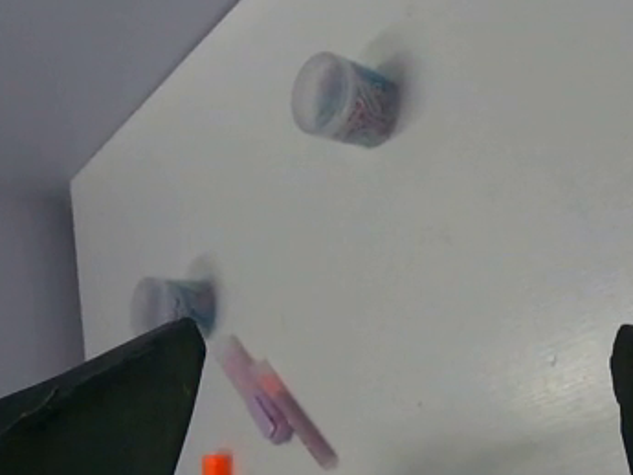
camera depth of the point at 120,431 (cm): 11.8
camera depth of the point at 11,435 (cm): 9.4
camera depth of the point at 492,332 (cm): 43.9
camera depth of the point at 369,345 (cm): 52.2
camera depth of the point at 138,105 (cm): 83.9
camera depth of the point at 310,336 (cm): 57.3
